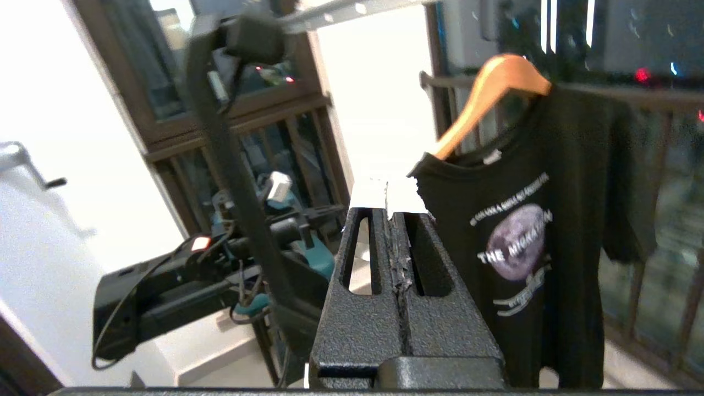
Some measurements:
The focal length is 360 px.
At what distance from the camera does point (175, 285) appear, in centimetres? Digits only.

57.8

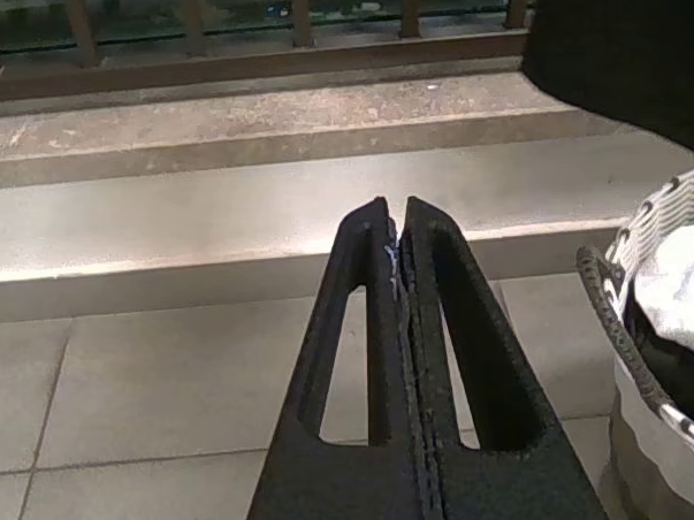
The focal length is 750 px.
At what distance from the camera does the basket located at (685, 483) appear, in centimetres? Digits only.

53.5

